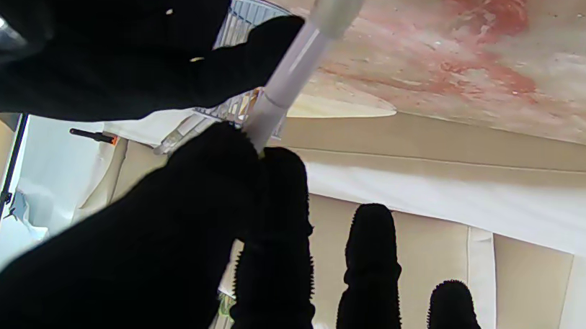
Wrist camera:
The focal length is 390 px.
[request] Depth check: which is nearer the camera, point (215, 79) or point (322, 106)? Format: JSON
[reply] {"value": "point (215, 79)"}
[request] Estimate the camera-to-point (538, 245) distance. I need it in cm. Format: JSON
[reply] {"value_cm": 43.3}
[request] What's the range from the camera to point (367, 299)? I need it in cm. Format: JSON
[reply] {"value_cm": 13.0}
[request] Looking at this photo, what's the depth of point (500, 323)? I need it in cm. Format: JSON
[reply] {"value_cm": 43.5}
